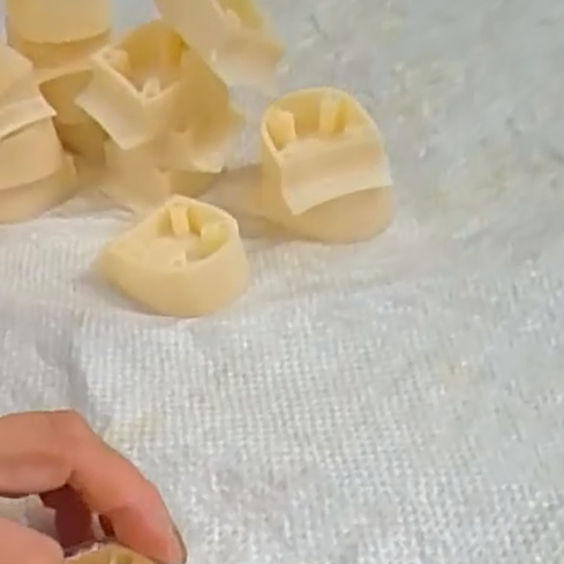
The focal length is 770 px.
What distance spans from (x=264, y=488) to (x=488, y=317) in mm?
117

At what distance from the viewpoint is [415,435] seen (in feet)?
0.850

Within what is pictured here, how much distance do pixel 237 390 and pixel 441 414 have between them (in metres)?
0.072

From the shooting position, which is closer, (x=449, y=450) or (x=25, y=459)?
(x=25, y=459)

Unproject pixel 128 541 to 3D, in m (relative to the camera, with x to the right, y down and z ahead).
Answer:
(-0.041, 0.070, 0.198)

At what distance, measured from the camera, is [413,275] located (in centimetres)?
31.8

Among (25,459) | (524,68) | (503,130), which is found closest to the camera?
(25,459)

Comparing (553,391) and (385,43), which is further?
(385,43)

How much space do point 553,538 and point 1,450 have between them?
0.162 metres

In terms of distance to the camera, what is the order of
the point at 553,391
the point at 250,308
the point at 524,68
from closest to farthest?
1. the point at 553,391
2. the point at 250,308
3. the point at 524,68

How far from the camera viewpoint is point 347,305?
30.5 centimetres

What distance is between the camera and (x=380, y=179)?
0.329 meters

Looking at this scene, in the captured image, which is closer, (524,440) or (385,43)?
(524,440)

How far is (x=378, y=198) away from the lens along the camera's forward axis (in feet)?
1.101

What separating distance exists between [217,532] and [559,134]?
10.65 inches

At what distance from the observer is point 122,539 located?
19.8cm

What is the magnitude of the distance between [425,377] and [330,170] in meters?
0.101

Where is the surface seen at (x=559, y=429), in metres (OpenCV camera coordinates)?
(0.094, 0.051, 0.264)

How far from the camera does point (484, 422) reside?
264 millimetres

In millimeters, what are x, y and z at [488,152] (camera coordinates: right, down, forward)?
(98, -61, 387)

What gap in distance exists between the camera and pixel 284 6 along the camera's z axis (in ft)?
1.747

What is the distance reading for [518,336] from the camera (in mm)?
297

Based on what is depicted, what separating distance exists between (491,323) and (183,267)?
121mm
